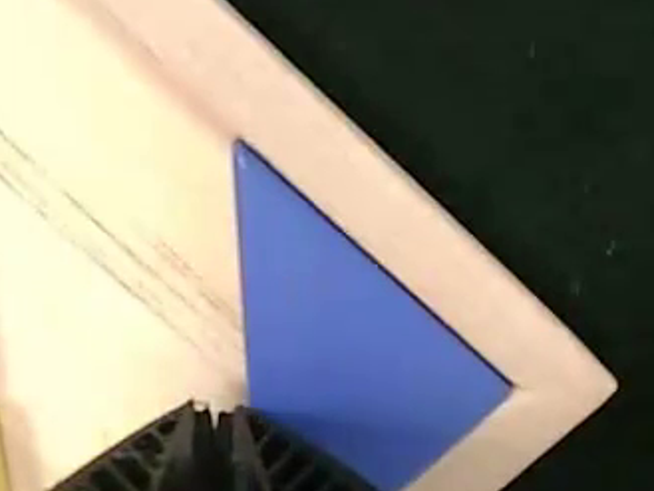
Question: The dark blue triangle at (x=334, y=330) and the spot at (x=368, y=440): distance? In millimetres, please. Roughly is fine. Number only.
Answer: 18

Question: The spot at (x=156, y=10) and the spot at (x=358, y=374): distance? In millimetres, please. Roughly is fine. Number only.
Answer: 56

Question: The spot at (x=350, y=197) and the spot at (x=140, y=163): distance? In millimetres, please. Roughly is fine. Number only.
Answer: 29

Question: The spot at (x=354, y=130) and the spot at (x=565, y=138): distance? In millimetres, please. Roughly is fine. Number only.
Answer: 28

